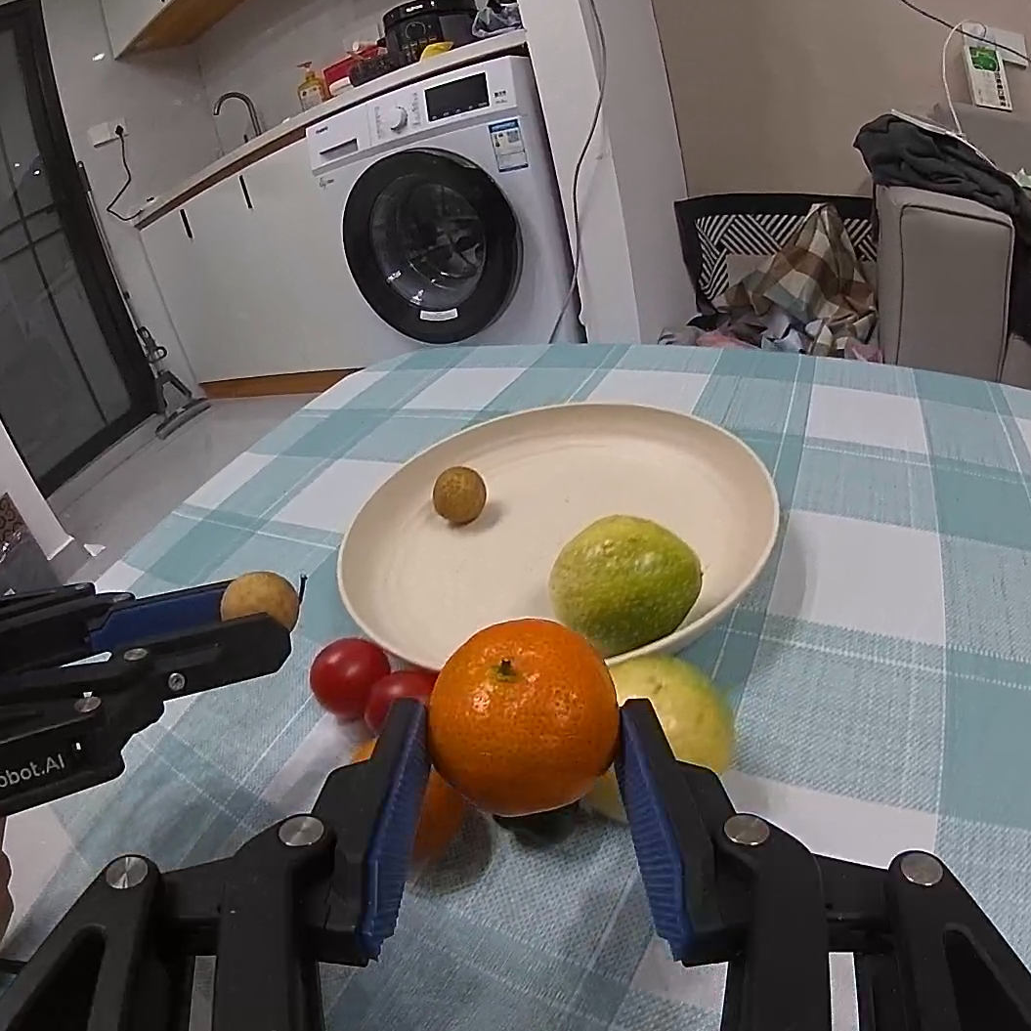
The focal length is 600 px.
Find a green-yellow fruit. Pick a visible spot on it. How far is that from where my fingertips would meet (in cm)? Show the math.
Where the fingertips would meet: at (526, 739), depth ≈ 12.9 cm
Green-yellow fruit: at (624, 575), depth ≈ 18.9 cm
Forward = object depth − fingertip depth = 18.9 − 12.9 = 6.0 cm
Right of the fingertips ≈ 3.2 cm
Down from the fingertips ≈ -3.6 cm
Distance = √(forward² + right² + down²) = √(6.0² + 3.2² + (-3.6)²) = 7.7 cm
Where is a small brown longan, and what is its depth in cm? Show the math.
Position in the image: (460, 493)
Opposite edges: (459, 466), (459, 526)
Apparent size = 526 − 466 = 60 px
Physical size ≈ 3.0 cm
Distance = focal length × physical size ÷ apparent size = 600 × 3.0 ÷ 60 = 30.0 cm
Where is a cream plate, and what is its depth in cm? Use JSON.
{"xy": [699, 443], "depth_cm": 29.2}
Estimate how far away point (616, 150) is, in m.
0.94
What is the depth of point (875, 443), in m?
0.29
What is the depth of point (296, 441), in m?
0.46
